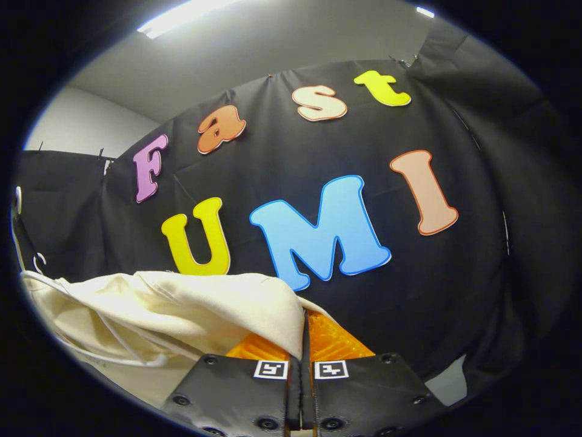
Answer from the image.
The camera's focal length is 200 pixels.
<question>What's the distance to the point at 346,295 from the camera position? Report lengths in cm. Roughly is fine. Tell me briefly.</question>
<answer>51 cm.</answer>
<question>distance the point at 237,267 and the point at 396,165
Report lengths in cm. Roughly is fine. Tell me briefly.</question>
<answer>About 62 cm, straight-line.</answer>
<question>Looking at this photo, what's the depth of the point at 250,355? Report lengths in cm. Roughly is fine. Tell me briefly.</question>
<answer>8 cm from the camera.</answer>
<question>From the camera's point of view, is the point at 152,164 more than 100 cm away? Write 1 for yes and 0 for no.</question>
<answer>0</answer>
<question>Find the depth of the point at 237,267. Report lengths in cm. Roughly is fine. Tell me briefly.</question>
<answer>58 cm, roughly.</answer>
